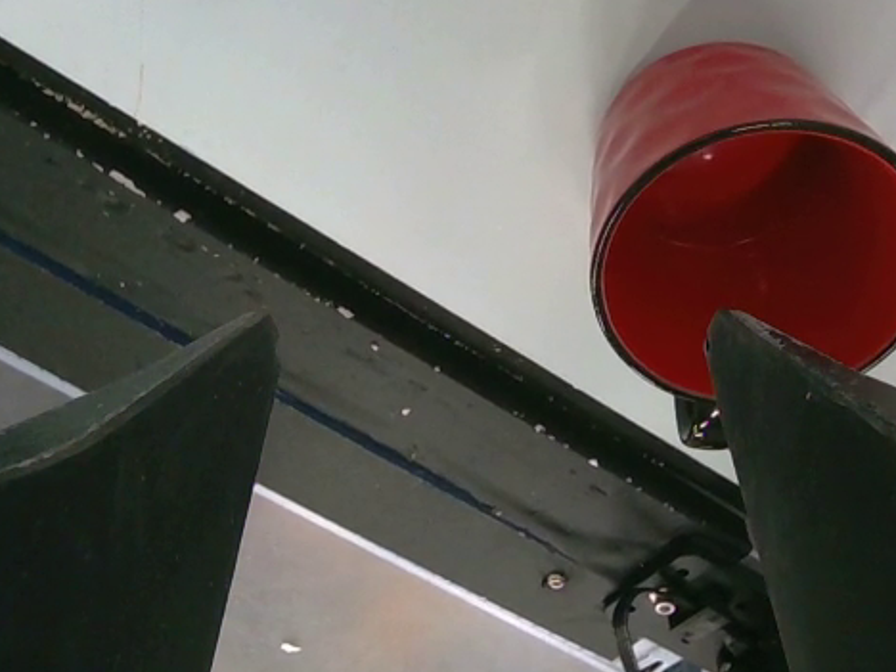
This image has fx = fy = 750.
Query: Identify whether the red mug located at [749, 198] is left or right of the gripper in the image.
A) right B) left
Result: A
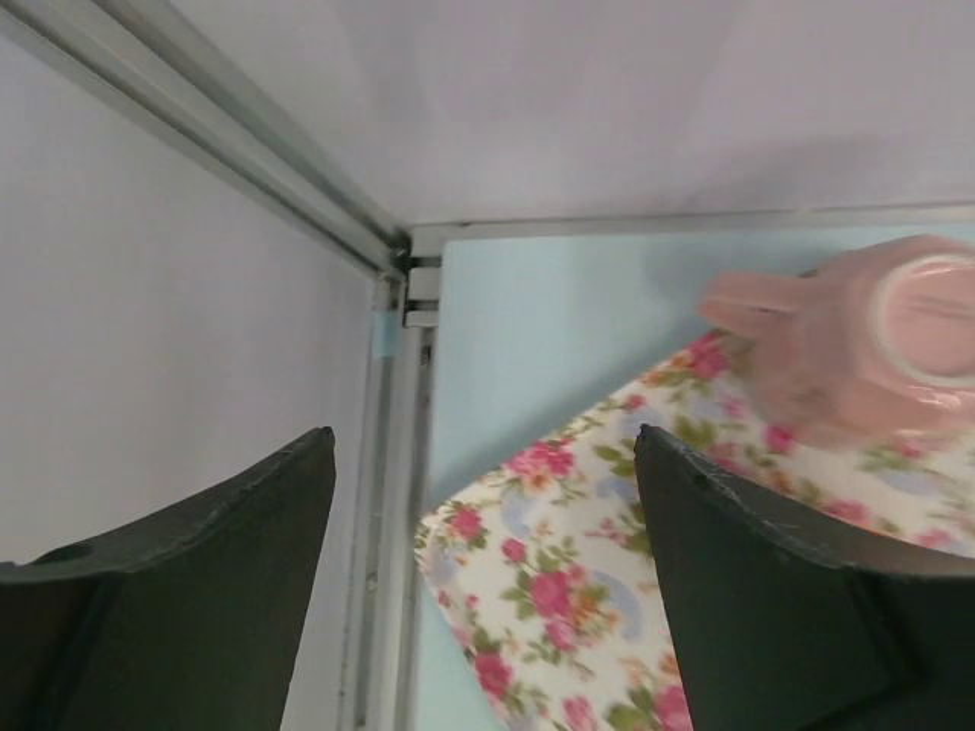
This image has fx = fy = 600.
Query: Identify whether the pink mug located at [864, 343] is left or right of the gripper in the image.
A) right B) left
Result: A
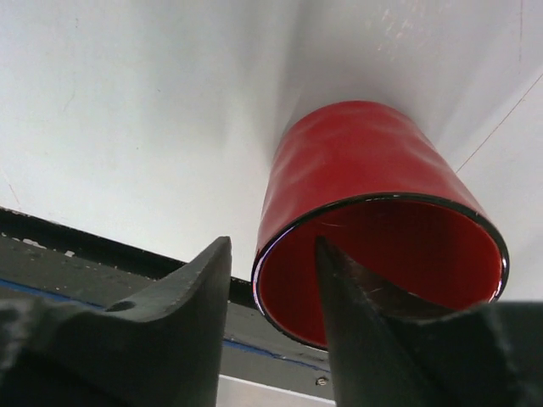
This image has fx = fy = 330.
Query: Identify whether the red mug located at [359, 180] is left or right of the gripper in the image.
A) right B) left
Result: A
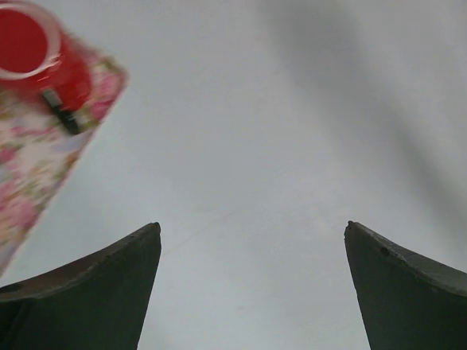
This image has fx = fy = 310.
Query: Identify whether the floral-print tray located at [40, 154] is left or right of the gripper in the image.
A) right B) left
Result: B
